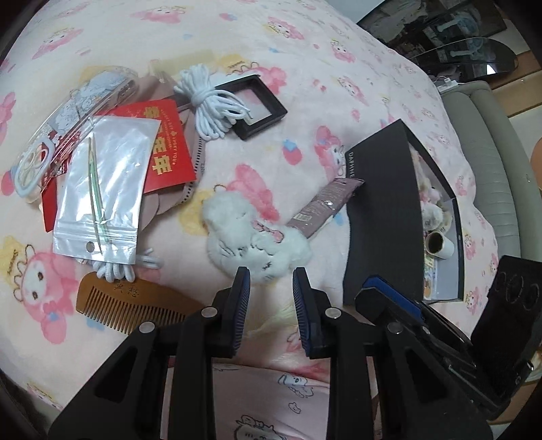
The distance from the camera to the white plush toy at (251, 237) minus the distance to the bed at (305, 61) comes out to -5.0 inches.
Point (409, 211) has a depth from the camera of 7.4 inches.
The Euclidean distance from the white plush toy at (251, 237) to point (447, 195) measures 18.0 inches.
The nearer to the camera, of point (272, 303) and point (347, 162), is point (272, 303).
